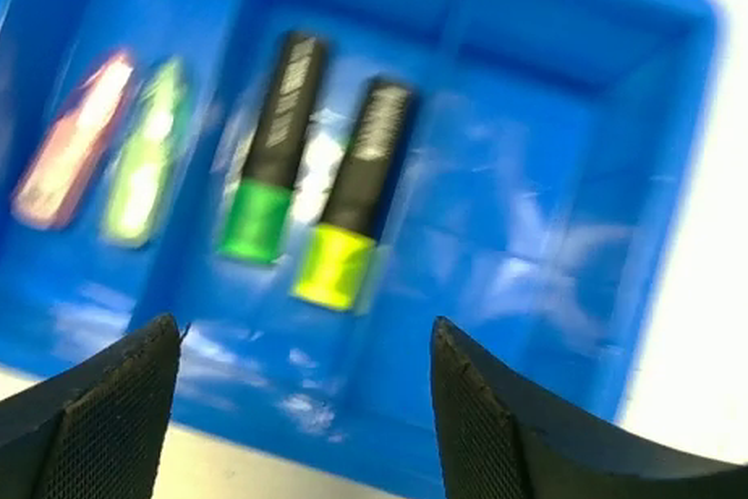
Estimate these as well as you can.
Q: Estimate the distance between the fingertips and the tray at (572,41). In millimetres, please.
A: 190mm
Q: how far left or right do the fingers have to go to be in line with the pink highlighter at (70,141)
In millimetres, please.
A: 108mm left
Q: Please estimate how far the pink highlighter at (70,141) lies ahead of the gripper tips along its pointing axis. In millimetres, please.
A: 133mm
